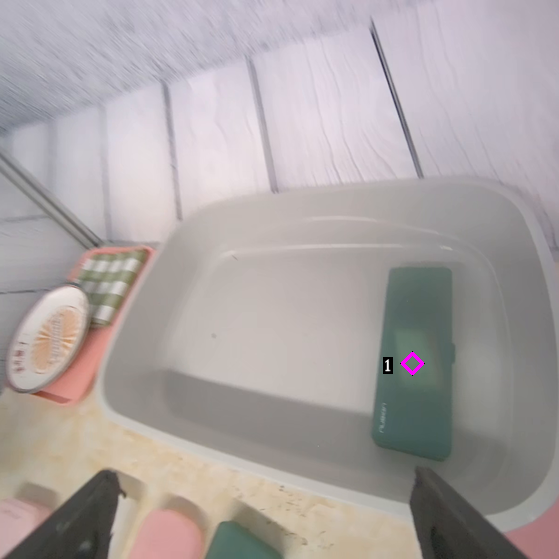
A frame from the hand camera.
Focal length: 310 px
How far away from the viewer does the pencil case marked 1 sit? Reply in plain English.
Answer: About 0.314 m.
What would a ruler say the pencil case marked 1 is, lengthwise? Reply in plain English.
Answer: I'd say 0.192 m.
